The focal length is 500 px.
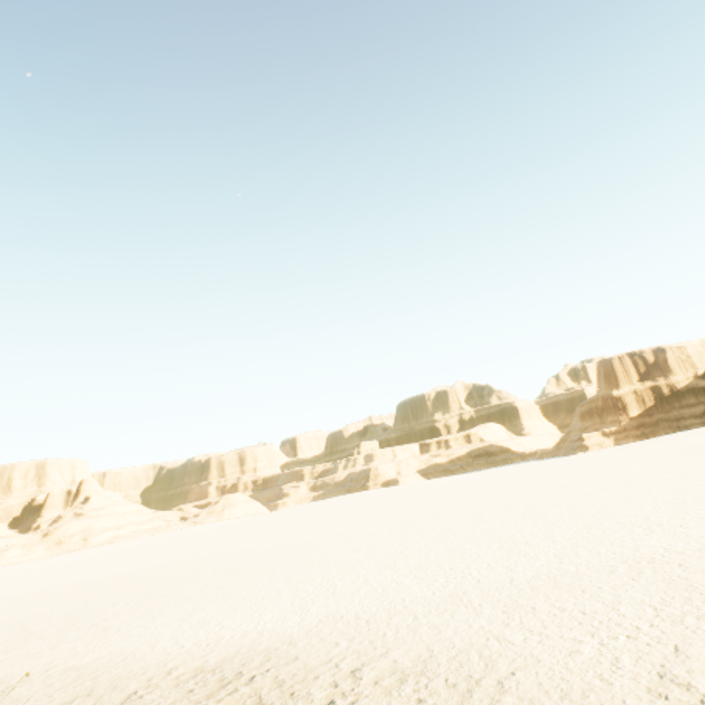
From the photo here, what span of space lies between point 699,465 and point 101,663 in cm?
2692

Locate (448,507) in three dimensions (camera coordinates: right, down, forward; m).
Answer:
(5.93, 9.38, 30.37)

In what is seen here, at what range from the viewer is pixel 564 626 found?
263 inches

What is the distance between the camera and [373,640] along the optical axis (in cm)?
786

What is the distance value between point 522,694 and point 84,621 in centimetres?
1469

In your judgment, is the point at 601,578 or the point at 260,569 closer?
the point at 601,578

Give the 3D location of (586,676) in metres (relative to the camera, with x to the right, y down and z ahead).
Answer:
(2.44, 3.35, 5.18)

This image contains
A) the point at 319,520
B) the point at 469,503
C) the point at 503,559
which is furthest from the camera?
the point at 319,520

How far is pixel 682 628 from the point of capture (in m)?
5.81

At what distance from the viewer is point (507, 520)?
60.6ft

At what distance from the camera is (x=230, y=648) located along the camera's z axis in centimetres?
916

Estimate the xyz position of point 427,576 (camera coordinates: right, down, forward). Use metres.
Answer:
(1.79, 5.17, 11.63)

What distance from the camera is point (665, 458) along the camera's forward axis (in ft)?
111

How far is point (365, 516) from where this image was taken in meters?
37.0

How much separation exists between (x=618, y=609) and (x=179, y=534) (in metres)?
80.9

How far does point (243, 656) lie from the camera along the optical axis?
853cm

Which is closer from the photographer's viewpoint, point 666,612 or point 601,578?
point 666,612

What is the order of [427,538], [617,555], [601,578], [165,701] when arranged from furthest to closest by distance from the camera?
1. [427,538]
2. [617,555]
3. [601,578]
4. [165,701]

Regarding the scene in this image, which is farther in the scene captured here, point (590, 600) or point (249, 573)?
point (249, 573)

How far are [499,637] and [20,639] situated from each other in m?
14.3

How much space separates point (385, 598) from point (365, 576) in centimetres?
298

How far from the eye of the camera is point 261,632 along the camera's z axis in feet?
32.1

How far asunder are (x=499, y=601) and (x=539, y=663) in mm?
2850
